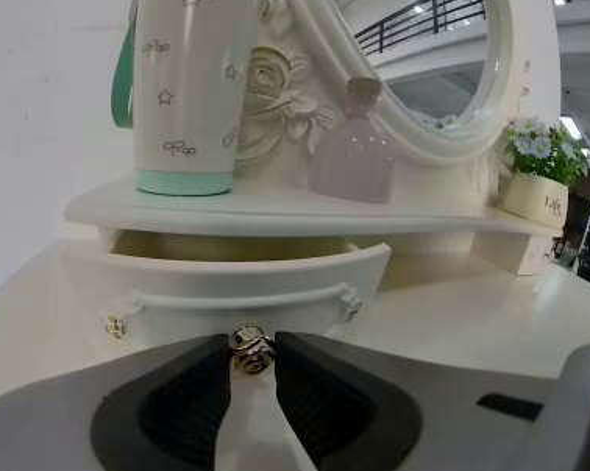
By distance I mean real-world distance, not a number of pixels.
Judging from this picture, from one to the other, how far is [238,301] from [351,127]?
162 millimetres

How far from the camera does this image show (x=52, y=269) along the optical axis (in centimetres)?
15.4

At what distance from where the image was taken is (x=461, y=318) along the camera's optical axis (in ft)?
0.702

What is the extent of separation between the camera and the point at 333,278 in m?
0.119

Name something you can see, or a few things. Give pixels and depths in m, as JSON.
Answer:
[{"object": "knob", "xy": [252, 351], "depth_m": 0.099}, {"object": "drawer", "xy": [227, 279], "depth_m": 0.092}, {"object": "raised shelf", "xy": [273, 209], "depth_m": 0.124}]

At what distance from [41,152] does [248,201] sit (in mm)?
266

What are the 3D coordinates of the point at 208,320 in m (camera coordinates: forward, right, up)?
(0.096, -0.037, -0.038)

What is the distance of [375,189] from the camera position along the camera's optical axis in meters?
0.191

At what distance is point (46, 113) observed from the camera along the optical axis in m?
0.151

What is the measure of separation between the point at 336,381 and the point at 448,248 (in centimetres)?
40.7

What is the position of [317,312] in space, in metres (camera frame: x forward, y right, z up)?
(0.118, 0.012, -0.039)

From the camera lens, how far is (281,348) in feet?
0.319

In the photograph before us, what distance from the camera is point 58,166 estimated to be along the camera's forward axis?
0.177 metres

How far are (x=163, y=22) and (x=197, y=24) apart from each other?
0.060 feet

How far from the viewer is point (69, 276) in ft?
0.501

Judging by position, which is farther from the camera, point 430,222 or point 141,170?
point 430,222

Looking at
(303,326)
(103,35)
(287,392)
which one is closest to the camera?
(287,392)

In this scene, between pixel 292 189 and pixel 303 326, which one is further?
pixel 292 189
